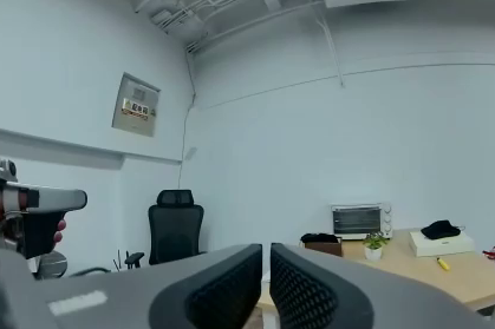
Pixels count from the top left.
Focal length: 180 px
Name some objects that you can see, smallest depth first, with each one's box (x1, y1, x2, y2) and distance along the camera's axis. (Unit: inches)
1. potted green plant: [363, 232, 389, 261], 29.8 in
2. brown box: [304, 243, 343, 257], 32.6 in
3. white toaster oven: [331, 203, 392, 239], 42.6 in
4. black office chair: [149, 190, 204, 265], 57.7 in

